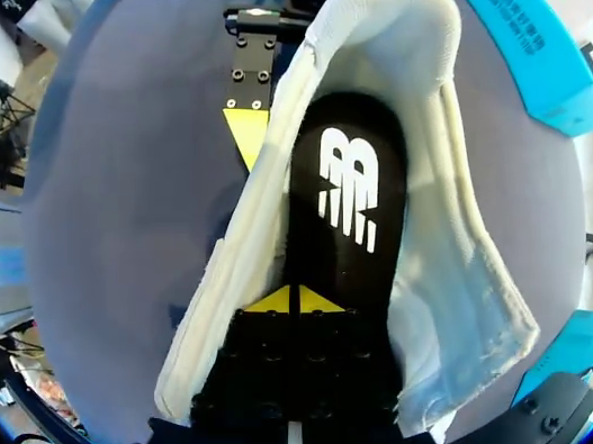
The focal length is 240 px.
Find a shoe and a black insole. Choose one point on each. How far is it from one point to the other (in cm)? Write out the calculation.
Shoe: at (329, 181), depth ~ 11.4 cm
Black insole: at (349, 165), depth ~ 11.3 cm
Difference in the image plane ~ 1.3 cm
Depth difference = 11.4 - 11.3 = 0.1 cm
Total distance = sqrt(difference in the image plane**2 + depth difference**2) = sqrt(1.3**2 + 0.1**2) = 1.3 cm
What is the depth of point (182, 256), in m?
0.138
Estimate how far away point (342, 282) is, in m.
0.110
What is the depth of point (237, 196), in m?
0.146
